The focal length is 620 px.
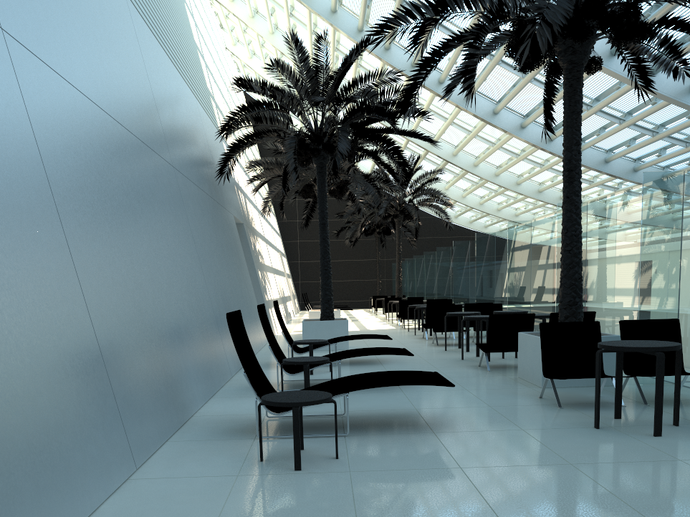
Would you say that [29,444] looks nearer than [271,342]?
Yes

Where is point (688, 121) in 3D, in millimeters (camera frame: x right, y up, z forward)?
(8248, 3217, 15888)

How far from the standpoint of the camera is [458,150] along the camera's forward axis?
83.8 feet

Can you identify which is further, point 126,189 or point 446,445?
point 126,189

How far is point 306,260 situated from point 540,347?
102 ft

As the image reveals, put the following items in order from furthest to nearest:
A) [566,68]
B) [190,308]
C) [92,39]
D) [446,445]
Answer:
[566,68] > [190,308] > [92,39] > [446,445]

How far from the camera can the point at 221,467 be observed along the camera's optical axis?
458cm

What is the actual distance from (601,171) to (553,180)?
476 centimetres

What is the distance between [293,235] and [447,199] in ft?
44.6

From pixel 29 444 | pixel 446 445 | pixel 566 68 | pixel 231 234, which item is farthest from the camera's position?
pixel 231 234

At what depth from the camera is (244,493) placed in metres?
3.97

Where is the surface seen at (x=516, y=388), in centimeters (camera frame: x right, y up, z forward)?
(220, -165, 786)

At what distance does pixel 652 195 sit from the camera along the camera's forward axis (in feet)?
26.2

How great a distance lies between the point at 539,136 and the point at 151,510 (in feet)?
62.1

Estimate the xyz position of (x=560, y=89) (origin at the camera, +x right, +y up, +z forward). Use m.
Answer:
(5.63, 4.32, 17.42)

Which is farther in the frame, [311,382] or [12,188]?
[311,382]

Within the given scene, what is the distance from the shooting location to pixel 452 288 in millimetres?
21879

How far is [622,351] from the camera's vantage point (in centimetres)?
558

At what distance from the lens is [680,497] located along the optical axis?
369 cm

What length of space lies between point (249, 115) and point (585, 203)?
21.4 ft

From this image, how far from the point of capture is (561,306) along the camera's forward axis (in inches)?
333

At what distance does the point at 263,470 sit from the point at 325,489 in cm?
69

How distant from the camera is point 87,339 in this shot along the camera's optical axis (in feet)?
14.5
